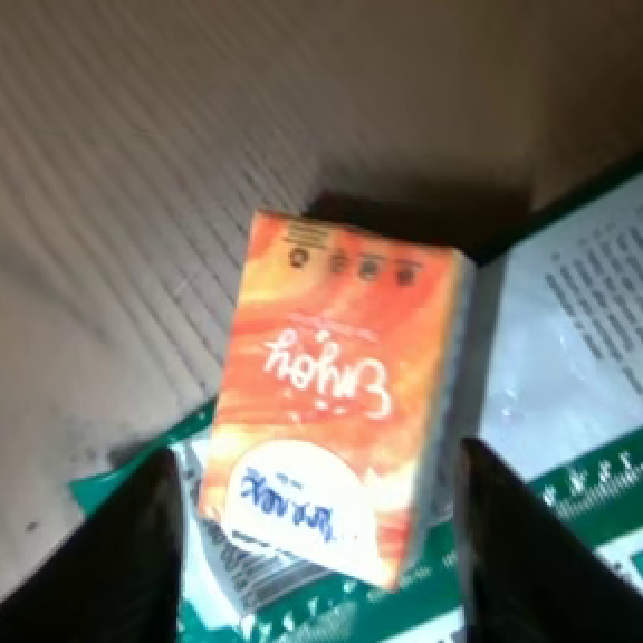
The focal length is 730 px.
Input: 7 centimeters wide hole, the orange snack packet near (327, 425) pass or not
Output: Yep.
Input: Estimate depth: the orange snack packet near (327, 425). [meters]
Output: 0.159 meters.
